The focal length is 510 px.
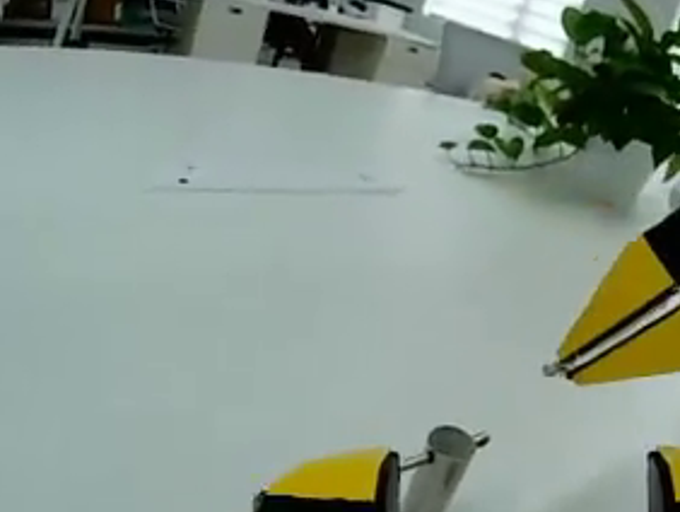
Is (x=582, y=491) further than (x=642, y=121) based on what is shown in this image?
No

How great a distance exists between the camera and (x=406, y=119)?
0.94m

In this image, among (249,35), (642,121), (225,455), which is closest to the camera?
(225,455)

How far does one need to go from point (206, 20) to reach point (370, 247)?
100.22 inches

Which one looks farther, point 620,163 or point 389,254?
point 620,163

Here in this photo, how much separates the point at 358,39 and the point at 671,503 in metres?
3.59

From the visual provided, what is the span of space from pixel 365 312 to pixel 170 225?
180mm

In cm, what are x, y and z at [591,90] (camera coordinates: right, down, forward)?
(38.9, -26.7, 70.7)

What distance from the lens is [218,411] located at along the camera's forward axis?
26.3cm

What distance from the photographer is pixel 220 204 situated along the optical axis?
466 mm

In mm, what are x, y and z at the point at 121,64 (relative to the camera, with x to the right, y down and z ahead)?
(-419, -321, 819)

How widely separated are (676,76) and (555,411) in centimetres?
63.9

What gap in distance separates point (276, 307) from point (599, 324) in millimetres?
243

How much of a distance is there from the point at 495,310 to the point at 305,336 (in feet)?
0.56

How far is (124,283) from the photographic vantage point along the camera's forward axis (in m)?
0.34

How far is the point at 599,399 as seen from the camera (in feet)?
1.06

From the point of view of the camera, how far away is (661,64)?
2.206 feet

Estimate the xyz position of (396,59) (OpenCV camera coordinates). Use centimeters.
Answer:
(31.1, -124.5, 308.2)

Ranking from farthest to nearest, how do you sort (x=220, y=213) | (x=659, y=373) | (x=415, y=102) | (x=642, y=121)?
(x=415, y=102) → (x=642, y=121) → (x=220, y=213) → (x=659, y=373)

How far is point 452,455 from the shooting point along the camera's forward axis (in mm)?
183

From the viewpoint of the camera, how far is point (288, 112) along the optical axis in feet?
2.57

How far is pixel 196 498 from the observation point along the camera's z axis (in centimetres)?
21.3

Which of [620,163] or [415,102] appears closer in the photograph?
[620,163]
